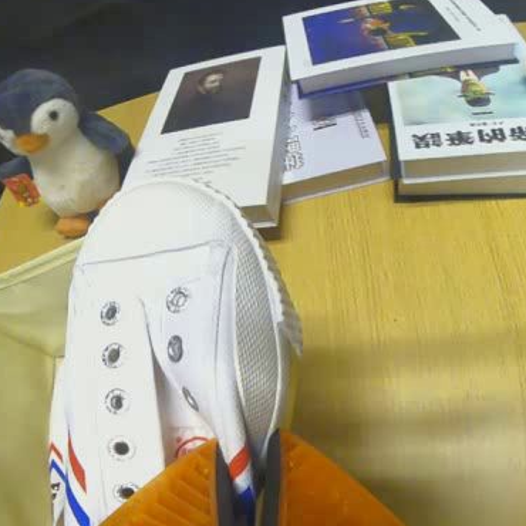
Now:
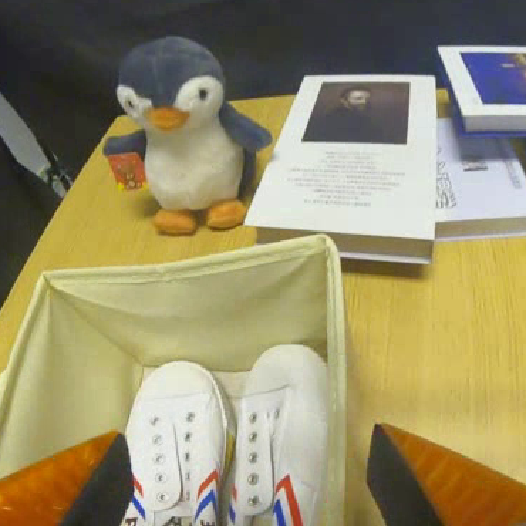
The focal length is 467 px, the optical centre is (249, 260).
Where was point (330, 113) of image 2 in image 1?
[188, 101]
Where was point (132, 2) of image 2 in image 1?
[15, 30]
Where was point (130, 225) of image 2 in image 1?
[42, 235]
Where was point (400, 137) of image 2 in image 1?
[245, 111]
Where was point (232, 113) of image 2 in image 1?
[96, 121]
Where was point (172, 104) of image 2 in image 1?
[29, 130]
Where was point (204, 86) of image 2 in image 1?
[52, 108]
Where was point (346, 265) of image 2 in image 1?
hidden
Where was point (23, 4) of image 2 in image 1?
out of view
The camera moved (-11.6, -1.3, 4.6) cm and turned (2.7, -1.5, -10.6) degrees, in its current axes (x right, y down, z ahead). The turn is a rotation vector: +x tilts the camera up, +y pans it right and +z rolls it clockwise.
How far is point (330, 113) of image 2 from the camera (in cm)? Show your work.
Match in image 1: (188, 101)
Lens distortion: too large to triangulate
Depth ≈ 50.3 cm
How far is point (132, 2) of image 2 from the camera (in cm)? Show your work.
Match in image 1: (15, 30)
Lens distortion: too large to triangulate
Depth ≈ 65.3 cm
